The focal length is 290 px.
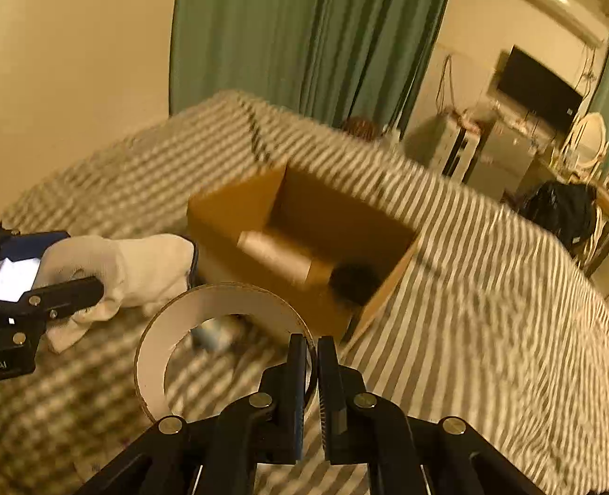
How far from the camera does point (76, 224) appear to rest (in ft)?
0.92

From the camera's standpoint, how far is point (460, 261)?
45.1cm

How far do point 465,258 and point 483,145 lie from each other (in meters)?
1.70

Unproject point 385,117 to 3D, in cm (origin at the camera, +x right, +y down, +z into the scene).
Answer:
(69.5, -113.8, 227.5)

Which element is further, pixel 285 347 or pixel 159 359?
pixel 285 347

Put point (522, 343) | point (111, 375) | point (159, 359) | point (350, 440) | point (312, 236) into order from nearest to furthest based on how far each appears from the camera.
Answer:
point (350, 440) → point (159, 359) → point (111, 375) → point (522, 343) → point (312, 236)

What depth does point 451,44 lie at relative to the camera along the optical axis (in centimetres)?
162.1

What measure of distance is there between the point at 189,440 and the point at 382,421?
53 mm

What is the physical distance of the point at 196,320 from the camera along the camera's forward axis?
0.14 meters

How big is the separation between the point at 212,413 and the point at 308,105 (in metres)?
2.52

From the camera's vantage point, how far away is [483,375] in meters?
0.24

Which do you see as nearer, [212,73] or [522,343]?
[522,343]

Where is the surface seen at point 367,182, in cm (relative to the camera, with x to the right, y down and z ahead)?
(12.0, -12.4, 53.7)

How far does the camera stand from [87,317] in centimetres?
14.7

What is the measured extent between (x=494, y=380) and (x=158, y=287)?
0.33 metres

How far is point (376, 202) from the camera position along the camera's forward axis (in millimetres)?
526

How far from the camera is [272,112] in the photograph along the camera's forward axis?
0.57m

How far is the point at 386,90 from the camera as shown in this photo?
7.040 feet

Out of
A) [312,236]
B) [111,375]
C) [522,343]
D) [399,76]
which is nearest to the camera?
[111,375]

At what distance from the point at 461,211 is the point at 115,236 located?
56.8cm

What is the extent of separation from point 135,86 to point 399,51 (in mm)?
2076

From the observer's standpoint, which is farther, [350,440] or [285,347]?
[285,347]

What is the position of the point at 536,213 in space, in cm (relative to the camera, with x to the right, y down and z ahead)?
(120.7, -20.3, 114.7)
